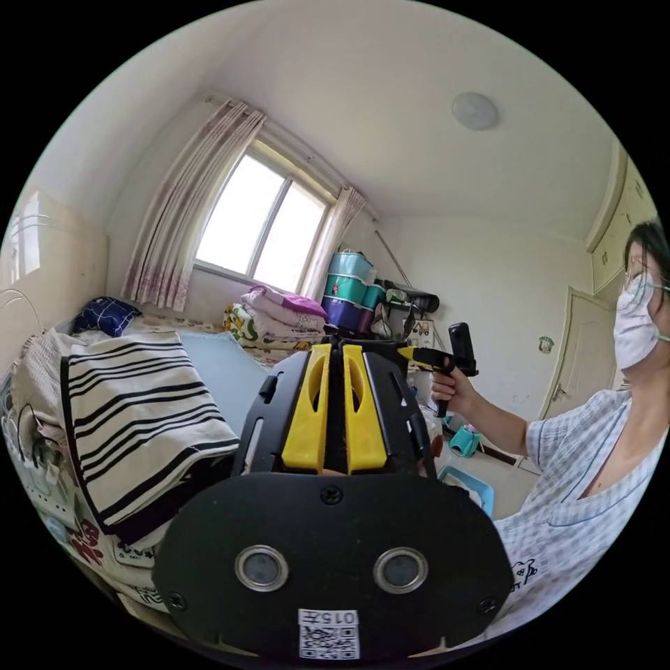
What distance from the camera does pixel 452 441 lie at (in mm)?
2232

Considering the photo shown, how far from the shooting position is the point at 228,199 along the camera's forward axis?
1884 millimetres

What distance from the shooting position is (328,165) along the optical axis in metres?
2.386

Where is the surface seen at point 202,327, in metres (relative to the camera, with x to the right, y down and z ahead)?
(-1.543, -0.161, 1.940)

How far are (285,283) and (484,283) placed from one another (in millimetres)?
3149

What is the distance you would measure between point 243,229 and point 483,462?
4.587 m

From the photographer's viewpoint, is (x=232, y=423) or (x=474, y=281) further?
(x=474, y=281)

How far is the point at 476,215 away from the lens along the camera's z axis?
7.858ft

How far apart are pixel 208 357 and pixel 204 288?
1219 millimetres

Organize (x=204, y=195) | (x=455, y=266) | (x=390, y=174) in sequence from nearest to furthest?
(x=204, y=195) < (x=390, y=174) < (x=455, y=266)

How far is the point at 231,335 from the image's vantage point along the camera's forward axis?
1.780 meters

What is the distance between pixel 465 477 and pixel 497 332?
2.153m

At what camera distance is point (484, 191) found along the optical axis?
1802 mm

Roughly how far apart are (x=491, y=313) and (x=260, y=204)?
146.14 inches

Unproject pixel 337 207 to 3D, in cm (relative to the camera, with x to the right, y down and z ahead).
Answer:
(1.9, -228.7, 289.8)

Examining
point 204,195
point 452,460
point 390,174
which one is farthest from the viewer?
point 390,174

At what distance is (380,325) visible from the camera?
2.982 metres

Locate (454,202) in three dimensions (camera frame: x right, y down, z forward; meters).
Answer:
(1.920, -2.262, 2.349)

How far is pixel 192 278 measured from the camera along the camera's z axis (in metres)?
1.793

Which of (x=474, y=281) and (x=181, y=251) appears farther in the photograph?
(x=474, y=281)

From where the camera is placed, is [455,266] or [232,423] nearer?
[232,423]

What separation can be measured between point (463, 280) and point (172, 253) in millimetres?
3906

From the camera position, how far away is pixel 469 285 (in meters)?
2.595
